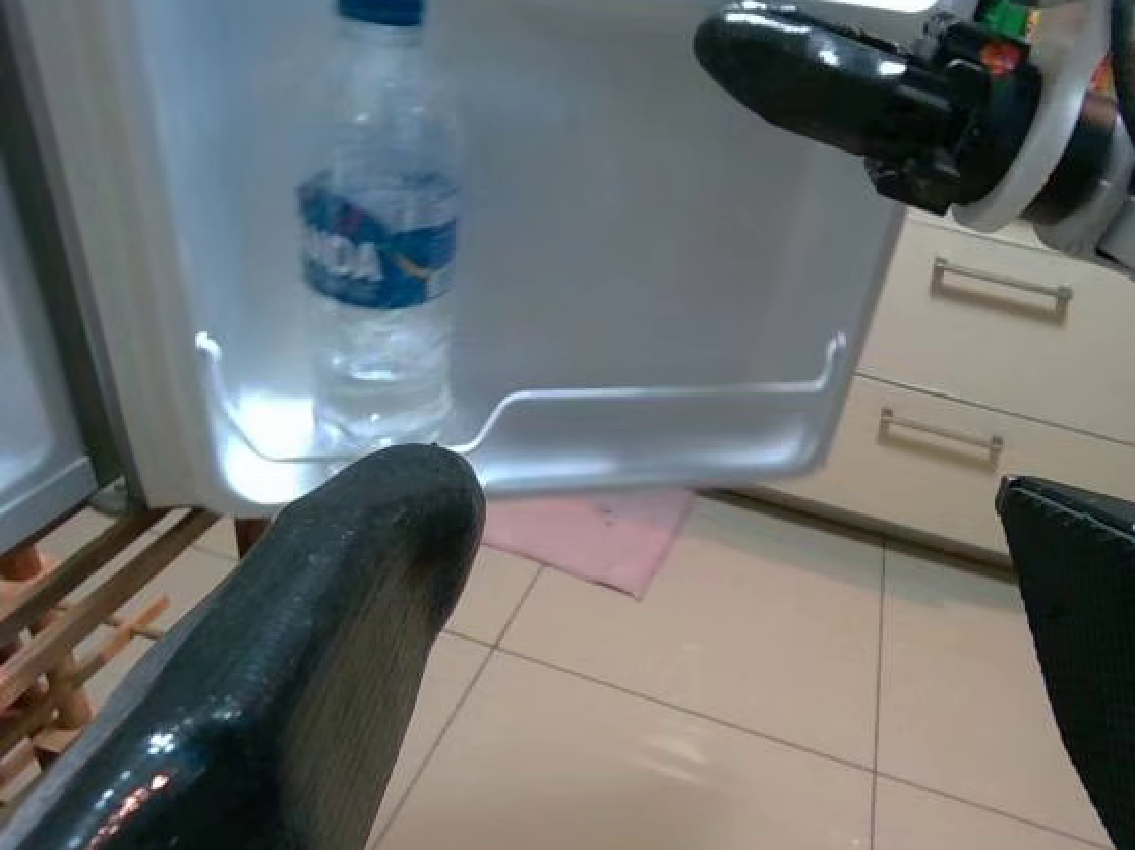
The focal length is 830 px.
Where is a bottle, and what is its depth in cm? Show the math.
Pixel: (377, 200)
Edges: (300, 208), (456, 208)
Apparent size = 456 - 300 = 156 px
True size ≈ 5.4 cm
Depth = focal length * true size / apparent size = 830 * 5.4 / 156 = 28.7 cm
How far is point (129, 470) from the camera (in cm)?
37.9
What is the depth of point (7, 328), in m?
0.352
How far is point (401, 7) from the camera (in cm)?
26.0
